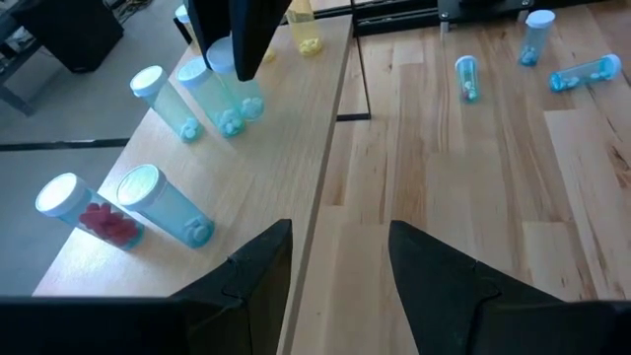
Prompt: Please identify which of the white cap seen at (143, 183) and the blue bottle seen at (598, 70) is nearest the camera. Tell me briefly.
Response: The white cap is nearer.

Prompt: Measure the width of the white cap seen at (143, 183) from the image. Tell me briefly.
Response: 25 millimeters wide.

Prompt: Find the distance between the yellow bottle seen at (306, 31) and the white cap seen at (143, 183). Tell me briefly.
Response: 198 millimeters

